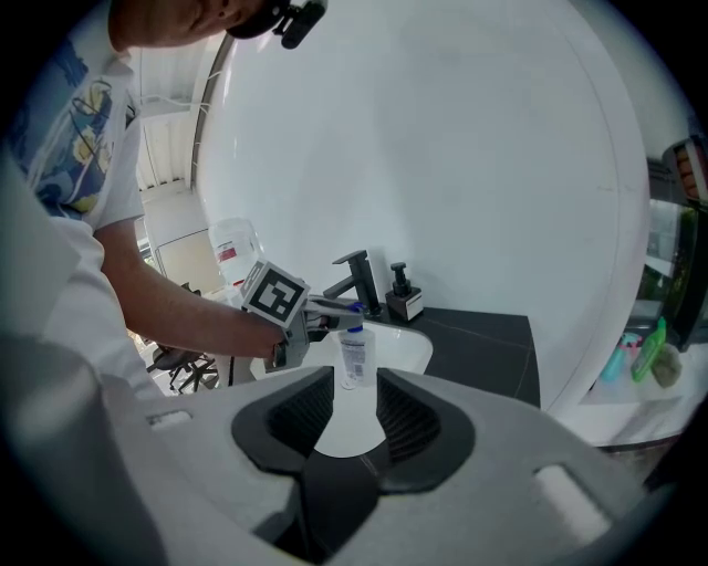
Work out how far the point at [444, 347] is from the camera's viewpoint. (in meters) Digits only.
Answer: 0.289
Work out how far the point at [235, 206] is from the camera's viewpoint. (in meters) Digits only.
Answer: 1.016
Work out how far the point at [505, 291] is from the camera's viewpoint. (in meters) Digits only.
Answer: 0.293
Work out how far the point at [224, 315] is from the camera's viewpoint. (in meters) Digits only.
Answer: 0.189
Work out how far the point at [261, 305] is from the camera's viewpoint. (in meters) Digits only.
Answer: 0.189
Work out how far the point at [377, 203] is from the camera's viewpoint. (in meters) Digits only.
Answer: 0.406
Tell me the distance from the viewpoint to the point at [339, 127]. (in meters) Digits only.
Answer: 0.367
